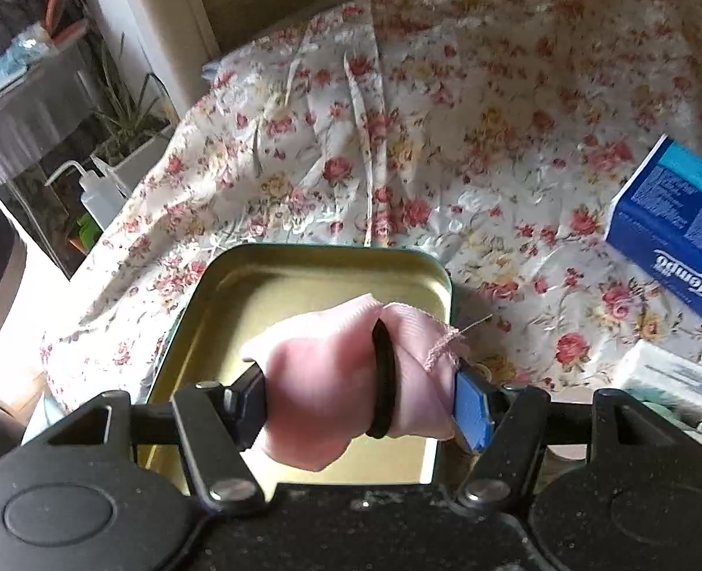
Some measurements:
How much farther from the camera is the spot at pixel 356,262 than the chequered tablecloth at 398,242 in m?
chequered tablecloth not found
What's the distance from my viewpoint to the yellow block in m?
not in this picture
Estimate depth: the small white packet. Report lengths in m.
about 0.204 m
